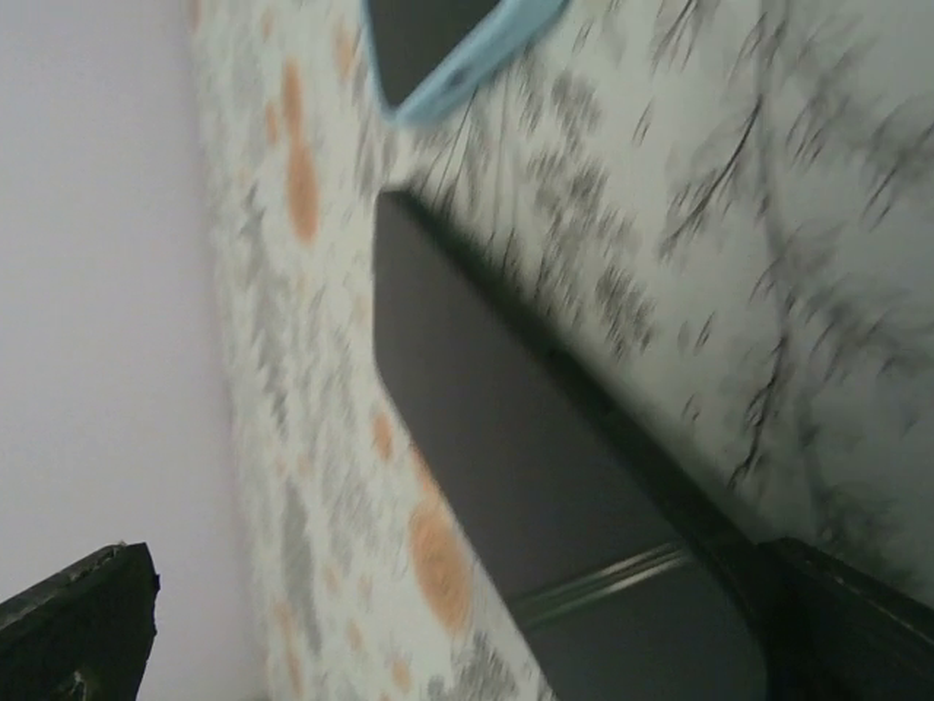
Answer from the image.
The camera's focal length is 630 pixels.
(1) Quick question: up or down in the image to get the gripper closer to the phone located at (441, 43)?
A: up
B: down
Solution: A
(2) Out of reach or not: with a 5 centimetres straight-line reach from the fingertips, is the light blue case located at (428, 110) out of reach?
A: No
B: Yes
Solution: B
